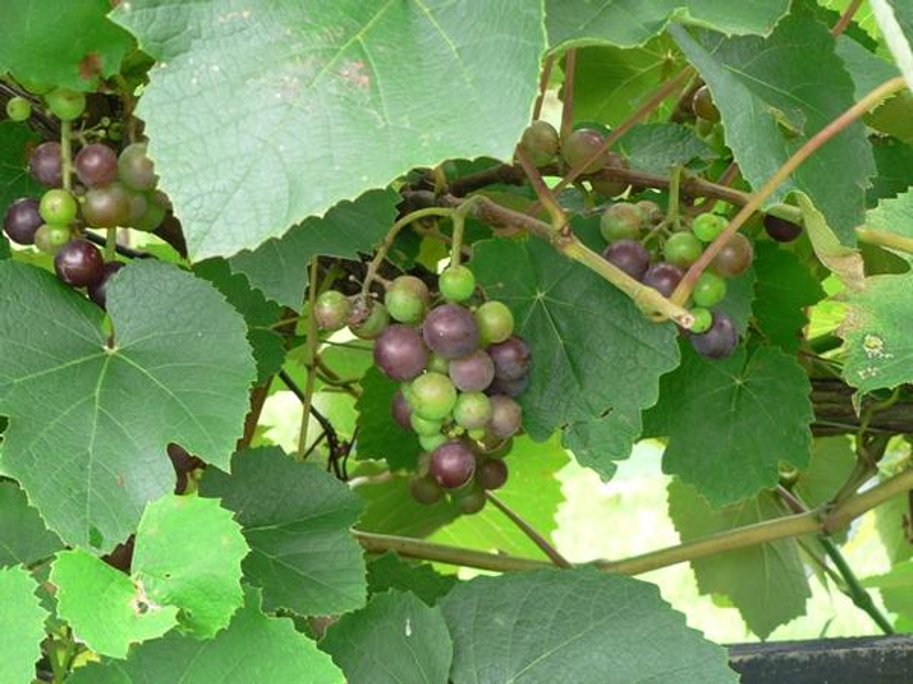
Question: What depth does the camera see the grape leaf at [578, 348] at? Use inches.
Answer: 29.3 in

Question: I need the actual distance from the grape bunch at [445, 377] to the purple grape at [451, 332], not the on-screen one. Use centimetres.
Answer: 2.5 cm

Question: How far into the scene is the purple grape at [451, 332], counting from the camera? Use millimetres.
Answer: 688 mm

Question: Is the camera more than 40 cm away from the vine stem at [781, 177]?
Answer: yes

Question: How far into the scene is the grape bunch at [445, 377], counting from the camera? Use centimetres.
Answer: 70.7 cm

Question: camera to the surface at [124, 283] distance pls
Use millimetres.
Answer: 678 mm

